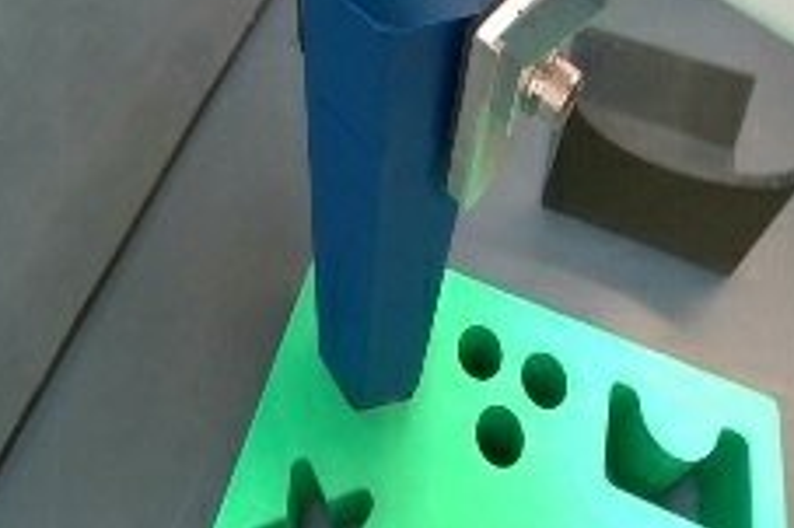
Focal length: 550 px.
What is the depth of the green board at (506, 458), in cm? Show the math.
Real size ≈ 24.2 cm
Endpoints: (243, 458), (778, 458)
Size in the image = 778 - 243 = 535 px
Depth = focal length * real size / size in the image = 550 * 24.2 / 535 = 24.9 cm
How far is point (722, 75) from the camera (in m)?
0.366
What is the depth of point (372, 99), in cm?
13.0
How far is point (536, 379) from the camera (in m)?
0.285
